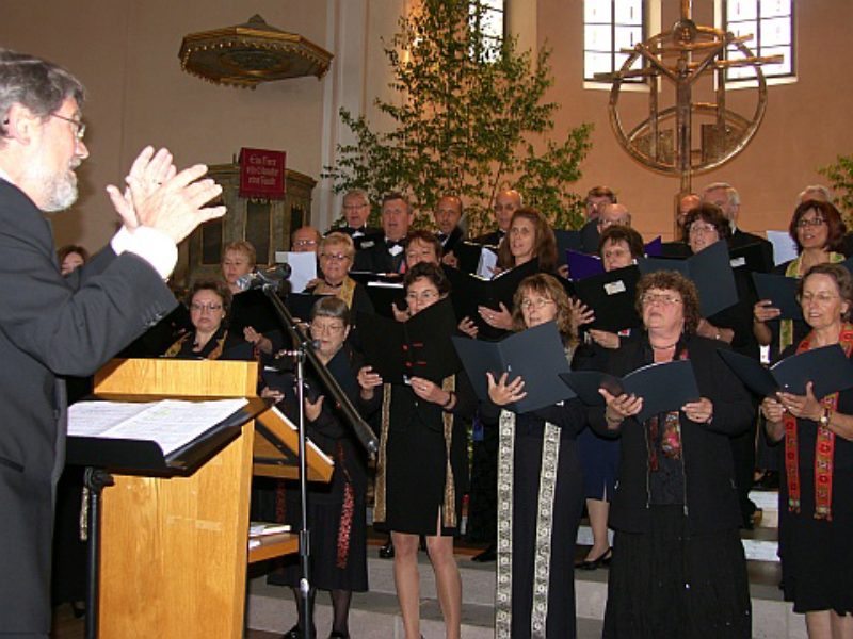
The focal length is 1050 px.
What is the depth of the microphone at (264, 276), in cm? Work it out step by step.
Opposite edges: (239, 277), (289, 277)
True size parallel to the image plane ≈ 14.8 cm
Size in pixels = 289 - 239 = 50 px
Depth = focal length * true size / size in pixels = 1050 * 14.8 / 50 = 310.8 cm
